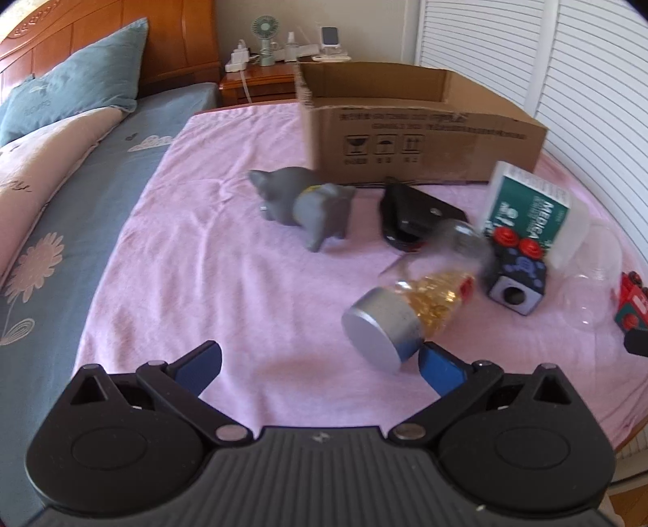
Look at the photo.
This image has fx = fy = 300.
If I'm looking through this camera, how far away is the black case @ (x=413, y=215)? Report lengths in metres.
0.195 m

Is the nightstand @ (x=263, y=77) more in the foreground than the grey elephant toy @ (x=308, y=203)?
no

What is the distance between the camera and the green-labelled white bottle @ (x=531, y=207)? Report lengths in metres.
0.169 m

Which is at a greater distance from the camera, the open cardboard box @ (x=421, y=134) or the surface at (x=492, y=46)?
the surface at (x=492, y=46)

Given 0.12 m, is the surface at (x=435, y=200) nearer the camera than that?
no

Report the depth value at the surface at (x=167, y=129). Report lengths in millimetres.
599 mm

